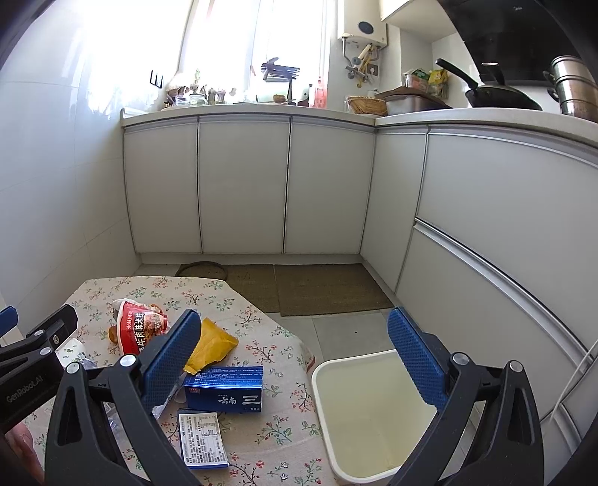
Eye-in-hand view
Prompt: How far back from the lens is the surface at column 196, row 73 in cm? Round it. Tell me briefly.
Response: I'd say 119 cm.

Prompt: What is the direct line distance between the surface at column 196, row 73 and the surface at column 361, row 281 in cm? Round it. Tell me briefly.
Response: Roughly 176 cm.

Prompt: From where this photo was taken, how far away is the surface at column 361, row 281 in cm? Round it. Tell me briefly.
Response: Approximately 108 cm.

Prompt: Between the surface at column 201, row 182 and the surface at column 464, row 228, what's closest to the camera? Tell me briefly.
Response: The surface at column 464, row 228.

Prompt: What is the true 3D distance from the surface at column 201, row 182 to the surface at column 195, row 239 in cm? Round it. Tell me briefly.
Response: Somewhere around 28 cm.

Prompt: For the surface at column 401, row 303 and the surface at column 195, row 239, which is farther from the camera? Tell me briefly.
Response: The more distant is the surface at column 195, row 239.

